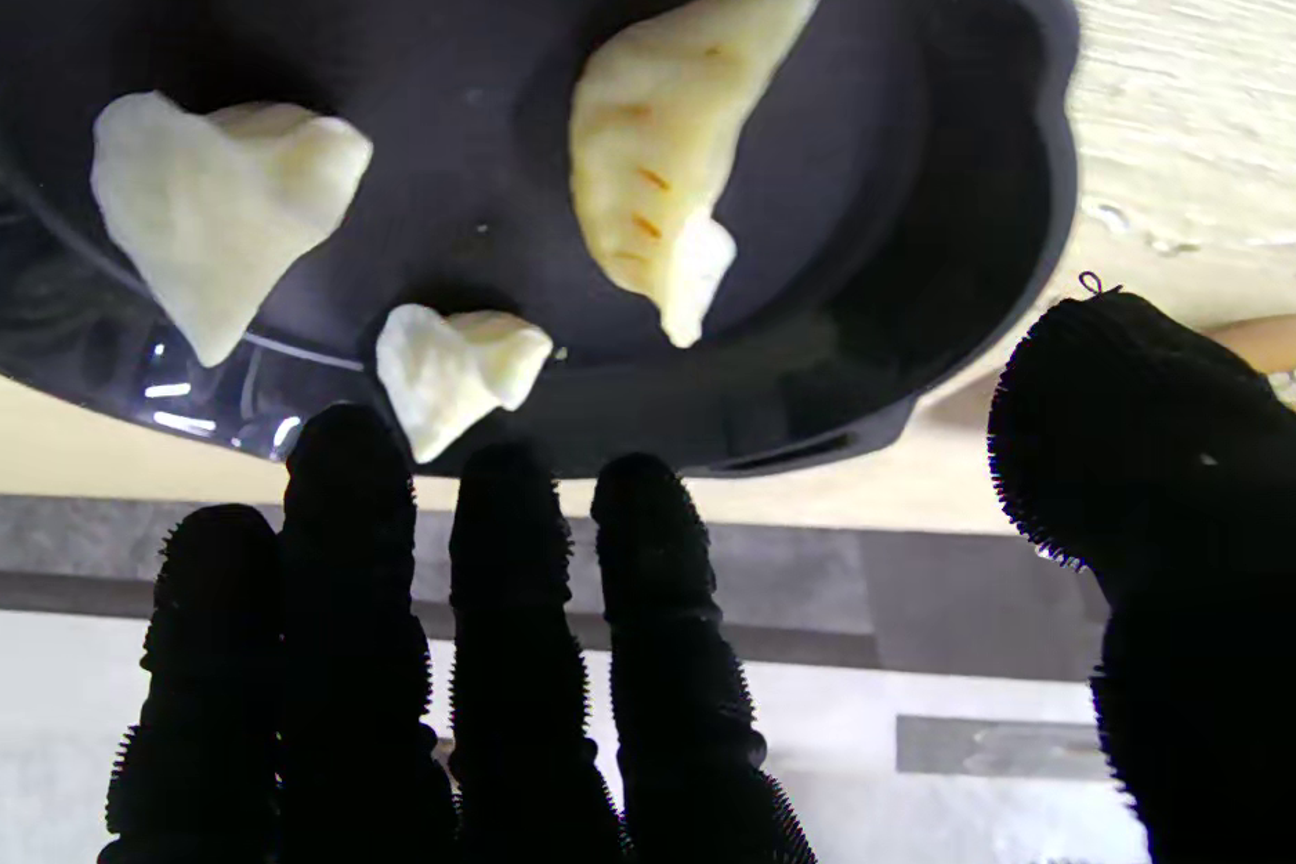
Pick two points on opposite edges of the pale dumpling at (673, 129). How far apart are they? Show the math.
Actual size ≈ 3.0 cm
Opposite edges: (574, 98), (736, 150)
Size in pixels = √((736 − 574)² + (150 − 98)²) = 170 px
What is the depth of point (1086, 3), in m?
0.117
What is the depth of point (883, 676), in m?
0.500
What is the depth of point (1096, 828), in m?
0.486
